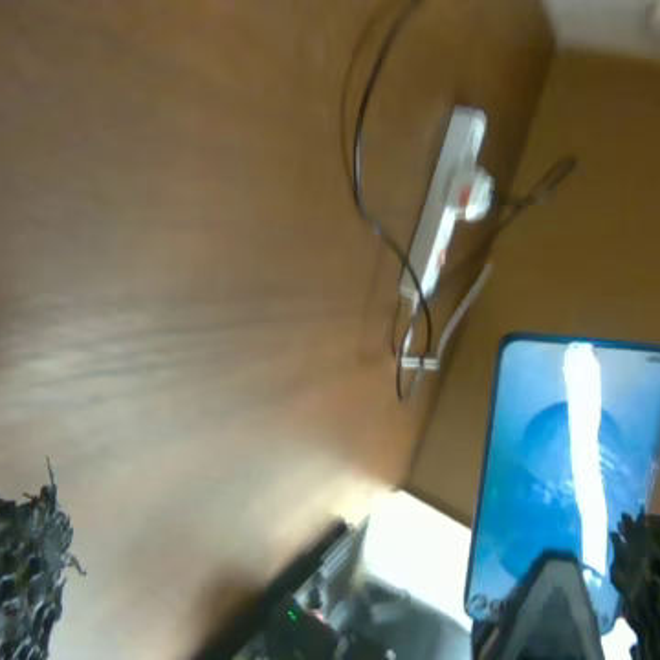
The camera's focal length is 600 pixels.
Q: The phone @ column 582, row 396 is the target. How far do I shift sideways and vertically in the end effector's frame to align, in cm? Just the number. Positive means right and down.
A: 10.3, 7.2
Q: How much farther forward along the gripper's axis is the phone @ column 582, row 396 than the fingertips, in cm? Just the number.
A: 15.7
